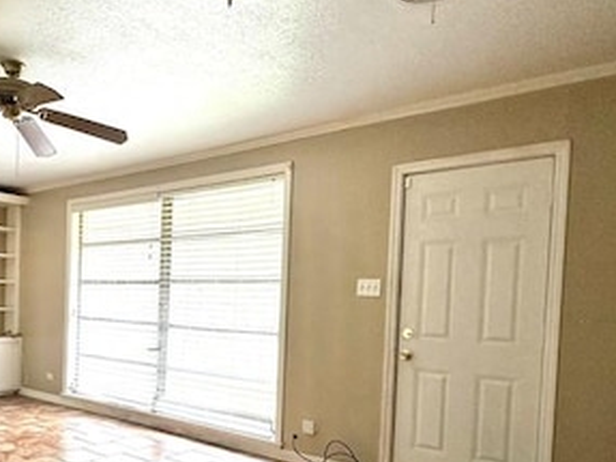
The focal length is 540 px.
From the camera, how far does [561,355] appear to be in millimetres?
3524

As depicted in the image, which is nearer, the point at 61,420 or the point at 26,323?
the point at 61,420

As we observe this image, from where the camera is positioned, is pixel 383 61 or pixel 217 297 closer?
pixel 383 61

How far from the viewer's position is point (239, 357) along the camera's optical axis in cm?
466

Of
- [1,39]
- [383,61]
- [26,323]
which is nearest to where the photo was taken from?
[1,39]

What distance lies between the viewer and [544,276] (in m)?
3.64

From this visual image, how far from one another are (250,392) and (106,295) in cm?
216

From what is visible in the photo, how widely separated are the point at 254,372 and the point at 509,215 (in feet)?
7.23

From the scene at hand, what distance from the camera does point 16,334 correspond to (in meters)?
6.17

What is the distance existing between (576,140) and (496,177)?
0.42m

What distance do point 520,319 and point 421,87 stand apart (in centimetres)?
154

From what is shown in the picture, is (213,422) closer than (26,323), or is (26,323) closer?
(213,422)

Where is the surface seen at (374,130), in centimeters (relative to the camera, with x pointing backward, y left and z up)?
(-429, -40, 67)

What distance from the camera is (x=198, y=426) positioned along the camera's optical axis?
15.3ft

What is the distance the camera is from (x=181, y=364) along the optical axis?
4976 millimetres

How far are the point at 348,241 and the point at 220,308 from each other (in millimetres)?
1352

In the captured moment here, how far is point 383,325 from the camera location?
4040mm

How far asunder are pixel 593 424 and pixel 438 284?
116 cm

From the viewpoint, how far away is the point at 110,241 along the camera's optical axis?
18.6 ft

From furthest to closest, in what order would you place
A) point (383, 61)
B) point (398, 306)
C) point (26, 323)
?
point (26, 323) → point (398, 306) → point (383, 61)

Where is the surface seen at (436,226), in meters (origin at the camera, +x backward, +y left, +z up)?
(-3.99, -0.79, -0.02)

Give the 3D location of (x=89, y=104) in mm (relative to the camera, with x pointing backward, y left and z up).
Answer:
(-3751, 1560, 885)

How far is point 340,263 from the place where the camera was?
4.27 m
